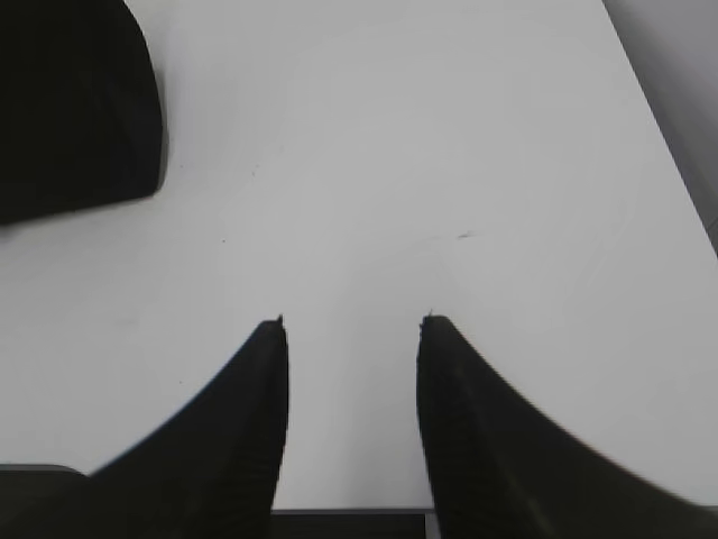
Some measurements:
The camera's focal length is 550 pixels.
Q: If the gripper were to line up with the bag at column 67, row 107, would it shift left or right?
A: left
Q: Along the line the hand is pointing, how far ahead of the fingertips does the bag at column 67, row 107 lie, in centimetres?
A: 25.7 cm
